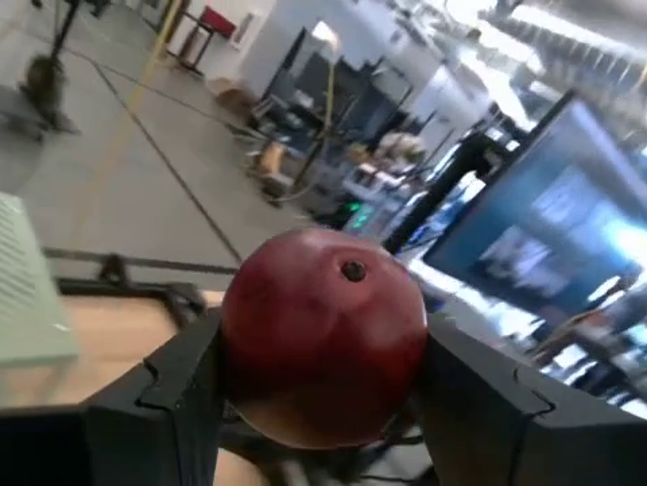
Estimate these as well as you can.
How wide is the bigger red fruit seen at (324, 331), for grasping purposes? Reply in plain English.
4 cm
